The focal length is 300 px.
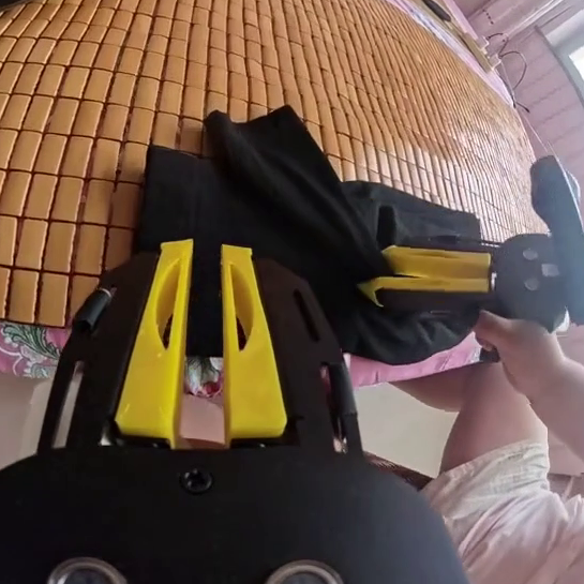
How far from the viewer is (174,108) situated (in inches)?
9.07

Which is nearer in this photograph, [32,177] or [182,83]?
[32,177]

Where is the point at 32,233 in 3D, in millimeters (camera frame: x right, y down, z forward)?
(-189, -38, 163)

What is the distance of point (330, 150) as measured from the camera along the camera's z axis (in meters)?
0.319

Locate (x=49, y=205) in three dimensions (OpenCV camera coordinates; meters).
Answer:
(-0.180, -0.062, 0.170)

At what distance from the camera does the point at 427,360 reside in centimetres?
40.5

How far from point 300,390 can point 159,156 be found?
0.678 feet

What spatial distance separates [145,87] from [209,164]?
0.365ft

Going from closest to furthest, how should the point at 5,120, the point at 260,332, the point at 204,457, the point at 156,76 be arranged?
the point at 204,457 → the point at 260,332 → the point at 5,120 → the point at 156,76

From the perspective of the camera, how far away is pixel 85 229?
185 millimetres

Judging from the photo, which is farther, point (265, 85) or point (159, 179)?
point (265, 85)

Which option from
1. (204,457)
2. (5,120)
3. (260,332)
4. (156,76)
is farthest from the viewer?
(156,76)

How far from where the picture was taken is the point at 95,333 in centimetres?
7.1

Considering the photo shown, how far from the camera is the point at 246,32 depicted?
0.291 metres

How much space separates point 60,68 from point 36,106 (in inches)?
2.08

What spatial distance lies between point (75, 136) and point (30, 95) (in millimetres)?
71

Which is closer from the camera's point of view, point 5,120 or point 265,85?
point 5,120

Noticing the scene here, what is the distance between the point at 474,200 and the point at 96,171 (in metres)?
0.569

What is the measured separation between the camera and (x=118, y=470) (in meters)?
0.046

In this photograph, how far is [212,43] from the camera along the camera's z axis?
26.1 centimetres

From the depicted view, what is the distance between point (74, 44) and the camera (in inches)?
7.00

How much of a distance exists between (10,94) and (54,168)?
0.103 m

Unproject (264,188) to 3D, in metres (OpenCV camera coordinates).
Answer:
(-0.020, -0.083, 0.233)
